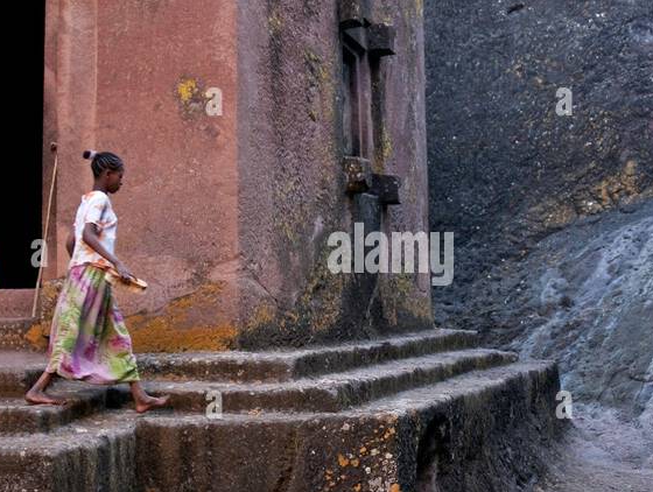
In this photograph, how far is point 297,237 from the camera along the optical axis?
20.2 ft

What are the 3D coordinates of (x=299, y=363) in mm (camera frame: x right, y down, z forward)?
(-121, 523, 5232)

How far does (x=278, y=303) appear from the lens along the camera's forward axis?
19.0 ft

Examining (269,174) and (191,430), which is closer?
(191,430)

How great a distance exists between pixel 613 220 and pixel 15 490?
9.68 m

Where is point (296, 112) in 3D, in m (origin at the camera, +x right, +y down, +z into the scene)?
(-0.15, -0.70, 6.29)

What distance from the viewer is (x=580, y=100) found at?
14.0m

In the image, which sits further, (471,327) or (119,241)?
(471,327)

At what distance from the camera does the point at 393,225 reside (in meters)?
8.15

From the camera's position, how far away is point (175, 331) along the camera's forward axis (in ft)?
17.9

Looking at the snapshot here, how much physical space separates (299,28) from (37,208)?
3.81 m

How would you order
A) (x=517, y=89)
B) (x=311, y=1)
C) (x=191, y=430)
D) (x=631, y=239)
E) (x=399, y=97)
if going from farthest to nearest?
(x=517, y=89), (x=631, y=239), (x=399, y=97), (x=311, y=1), (x=191, y=430)

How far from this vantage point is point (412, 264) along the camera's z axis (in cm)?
845

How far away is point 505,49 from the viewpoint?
14699mm

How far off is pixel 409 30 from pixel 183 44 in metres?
3.75

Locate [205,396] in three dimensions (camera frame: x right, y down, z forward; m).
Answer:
(-0.50, 0.63, 4.89)

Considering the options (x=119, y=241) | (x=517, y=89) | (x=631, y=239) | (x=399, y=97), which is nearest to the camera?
(x=119, y=241)

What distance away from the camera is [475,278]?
12859 millimetres

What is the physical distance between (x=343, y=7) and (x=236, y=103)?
1.79 metres

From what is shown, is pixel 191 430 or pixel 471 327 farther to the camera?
pixel 471 327

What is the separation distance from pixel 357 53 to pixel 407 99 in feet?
4.50

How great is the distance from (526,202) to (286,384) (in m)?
8.80

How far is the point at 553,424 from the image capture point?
8696 millimetres
